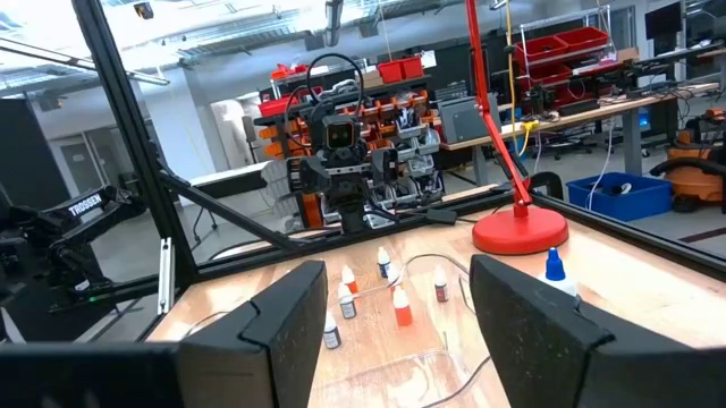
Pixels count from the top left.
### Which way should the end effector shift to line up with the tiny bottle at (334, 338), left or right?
Left.

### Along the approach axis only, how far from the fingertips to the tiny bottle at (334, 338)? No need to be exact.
25 cm.

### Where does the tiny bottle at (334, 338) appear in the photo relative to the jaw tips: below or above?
Below.

